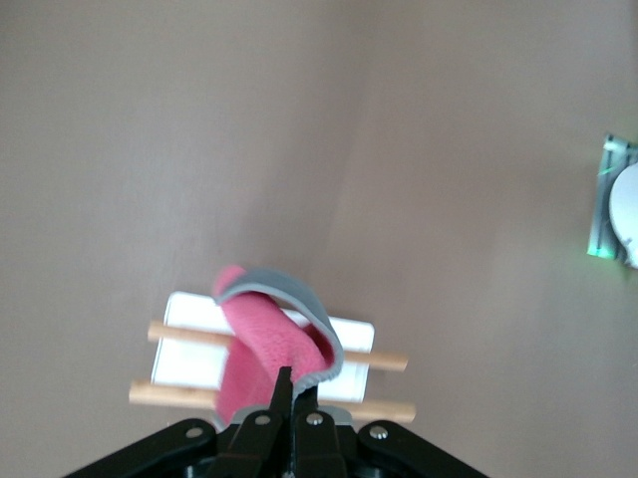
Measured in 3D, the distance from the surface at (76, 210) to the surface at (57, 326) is 12.1 cm.
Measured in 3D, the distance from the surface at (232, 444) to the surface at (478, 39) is 62.9 cm.
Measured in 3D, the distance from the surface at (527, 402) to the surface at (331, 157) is 43.3 cm.
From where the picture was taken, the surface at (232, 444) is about 10.2 cm away.
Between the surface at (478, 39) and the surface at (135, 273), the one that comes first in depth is the surface at (135, 273).
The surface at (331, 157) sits 48.5 cm from the camera.
